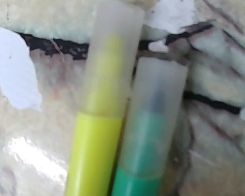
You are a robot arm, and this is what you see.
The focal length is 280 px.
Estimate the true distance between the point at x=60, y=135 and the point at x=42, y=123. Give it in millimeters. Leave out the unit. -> 9
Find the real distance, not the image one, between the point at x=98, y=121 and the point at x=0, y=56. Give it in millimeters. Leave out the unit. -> 54
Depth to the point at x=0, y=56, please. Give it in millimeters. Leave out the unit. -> 106
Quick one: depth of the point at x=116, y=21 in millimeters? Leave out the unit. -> 86
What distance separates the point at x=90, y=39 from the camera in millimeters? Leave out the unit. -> 97
